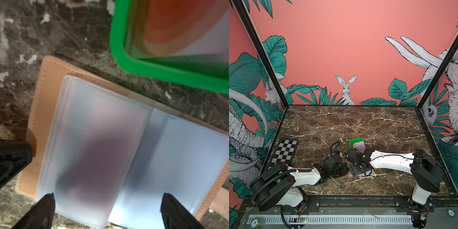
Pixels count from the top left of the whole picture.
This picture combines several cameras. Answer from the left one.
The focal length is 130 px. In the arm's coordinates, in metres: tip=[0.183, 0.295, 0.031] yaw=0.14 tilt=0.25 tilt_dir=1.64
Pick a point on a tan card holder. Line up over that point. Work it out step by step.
Tan card holder: at (41, 115)
Where the gripper would land: (107, 188)
Error right in the picture ≈ -0.049 m
Error up in the picture ≈ 0.053 m
Picture right, in the arm's axes = (cos(yaw), sin(yaw)) = (cos(0.14), sin(0.14)) = (0.990, 0.140)
Picture up, in the arm's axes = (-sin(yaw), cos(yaw)) = (-0.140, 0.990)
Move = error right × picture right + error up × picture up = -0.049 × (0.990, 0.140) + 0.053 × (-0.140, 0.990) = (-0.056, 0.046) m
Goal = tip + move = (0.183, 0.295) + (-0.056, 0.046) = (0.127, 0.341) m
Distance to move = √((-0.056)² + 0.046²) = 0.072 m
Already lined up (within 0.02 m)? 0.072 ≥ 0.02, so no
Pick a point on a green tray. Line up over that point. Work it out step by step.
Green tray: at (186, 76)
Where the gripper would land: (107, 188)
Error right in the picture ≈ 0.033 m
Error up in the picture ≈ 0.075 m
Picture right, in the arm's axes = (cos(yaw), sin(yaw)) = (cos(0.14), sin(0.14)) = (0.990, 0.140)
Picture up, in the arm's axes = (-sin(yaw), cos(yaw)) = (-0.140, 0.990)
Move = error right × picture right + error up × picture up = 0.033 × (0.990, 0.140) + 0.075 × (-0.140, 0.990) = (0.022, 0.079) m
Goal = tip + move = (0.183, 0.295) + (0.022, 0.079) = (0.205, 0.374) m
Distance to move = √(0.022² + 0.079²) = 0.082 m
Already lined up (within 0.02 m)? 0.082 ≥ 0.02, so no
